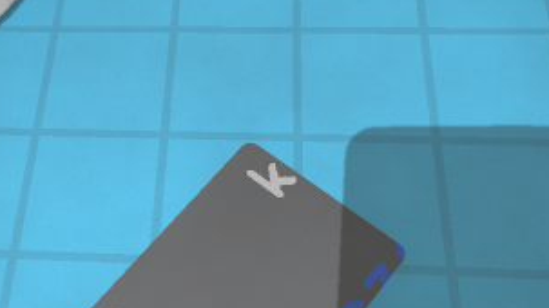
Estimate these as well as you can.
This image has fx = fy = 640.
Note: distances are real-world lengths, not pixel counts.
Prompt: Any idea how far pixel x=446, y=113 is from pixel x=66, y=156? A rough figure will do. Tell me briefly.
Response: They're about 11cm apart.

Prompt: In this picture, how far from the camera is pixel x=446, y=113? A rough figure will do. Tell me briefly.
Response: It's about 20cm away.

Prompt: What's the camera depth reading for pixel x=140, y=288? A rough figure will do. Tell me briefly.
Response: 16cm or so.

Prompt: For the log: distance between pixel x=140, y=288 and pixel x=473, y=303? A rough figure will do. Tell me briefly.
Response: That's roughly 9cm.

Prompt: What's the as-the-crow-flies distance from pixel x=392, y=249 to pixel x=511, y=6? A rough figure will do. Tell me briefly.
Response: Just about 9cm.

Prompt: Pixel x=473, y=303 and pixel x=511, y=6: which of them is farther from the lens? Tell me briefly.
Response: Pixel x=511, y=6 is the farther one.

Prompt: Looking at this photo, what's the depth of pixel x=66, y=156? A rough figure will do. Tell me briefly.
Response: Pixel x=66, y=156 sits about 18cm away.

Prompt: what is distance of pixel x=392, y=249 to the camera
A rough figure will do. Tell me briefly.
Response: 17cm from the camera.

